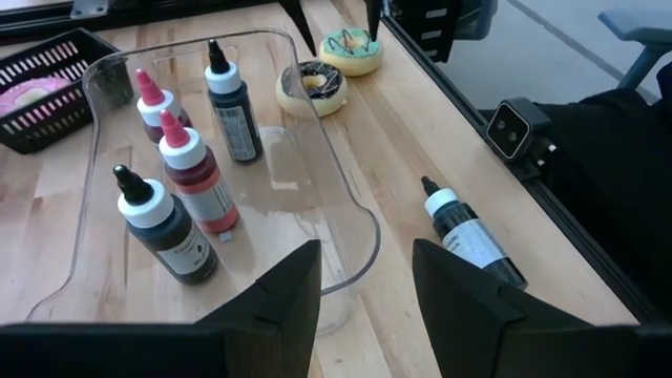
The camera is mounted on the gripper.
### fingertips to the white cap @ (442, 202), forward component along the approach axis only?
That'd be 168 mm.

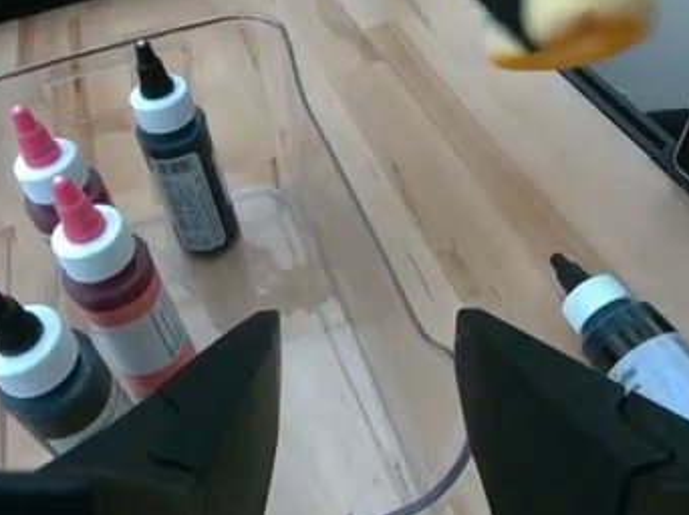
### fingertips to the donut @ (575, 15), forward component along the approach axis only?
That'd be 203 mm.

